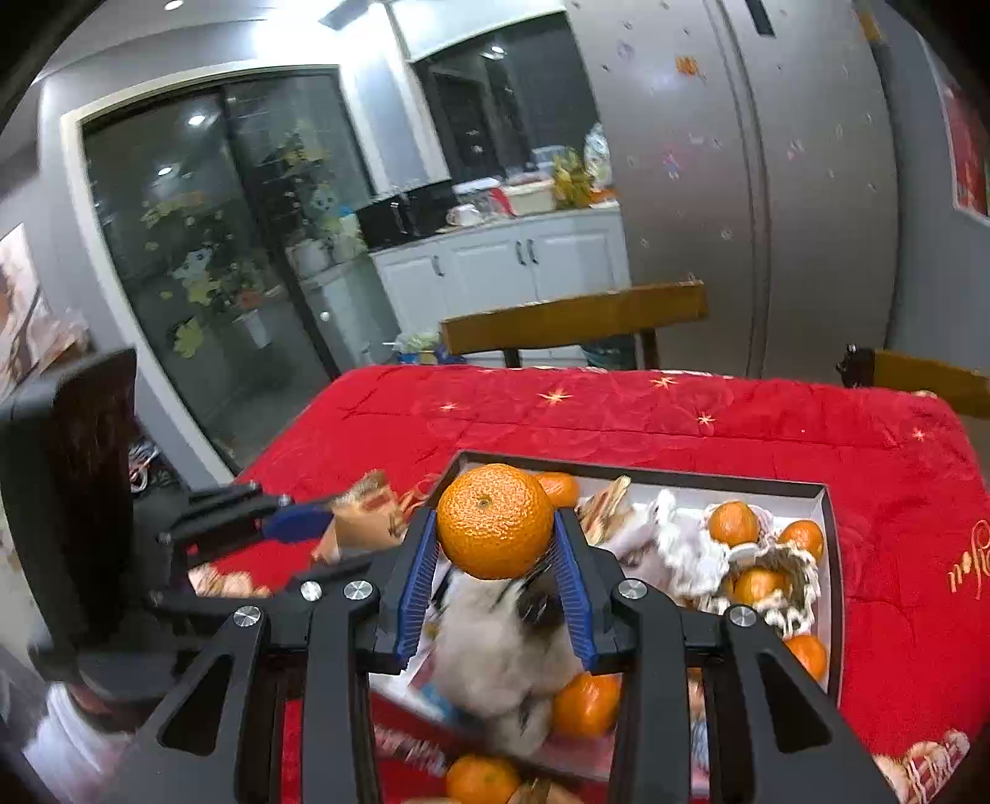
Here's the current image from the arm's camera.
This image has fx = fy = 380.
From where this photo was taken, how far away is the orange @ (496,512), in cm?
~10.9 centimeters.
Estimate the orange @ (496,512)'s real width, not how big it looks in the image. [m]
~0.035 meters.
